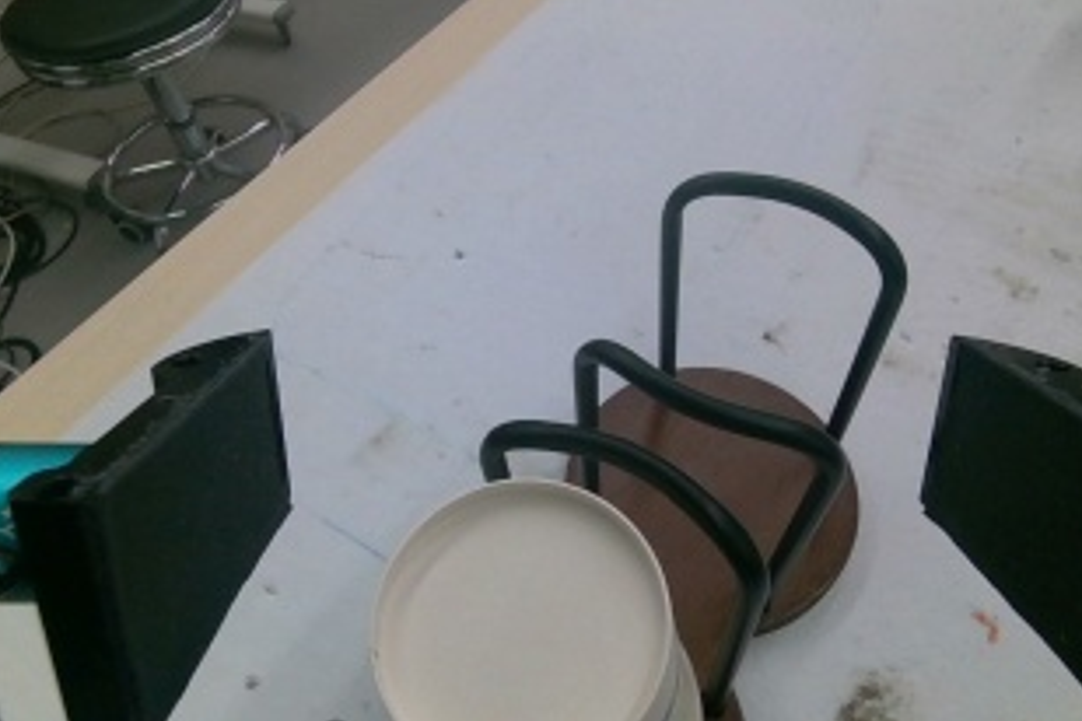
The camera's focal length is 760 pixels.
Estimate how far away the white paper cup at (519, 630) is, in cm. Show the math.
Physical span ~ 5.4 cm
Edges: (372, 630), (674, 630)
Apparent span = 674 - 372 = 302 px
Distance = focal length * physical span / apparent span = 760 * 5.4 / 302 = 13.6 cm
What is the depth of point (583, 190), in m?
0.40
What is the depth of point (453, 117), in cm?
44.8
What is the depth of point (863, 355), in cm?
22.5
